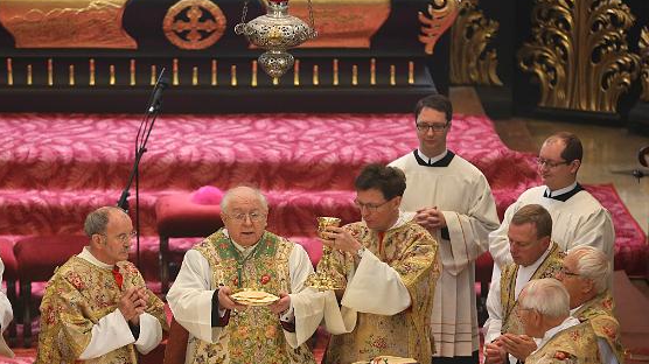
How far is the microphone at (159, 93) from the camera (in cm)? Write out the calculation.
Opposite edges: (164, 67), (152, 114)
Actual span parallel to the image plane ≈ 30.0 cm
Span in the image = √((164 - 152)² + (114 - 67)²) = 49 px
Focal length ≈ 3020 px
Depth = focal length · actual span / span in the image = 3020 · 30.0 / 49 = 1849.0 cm
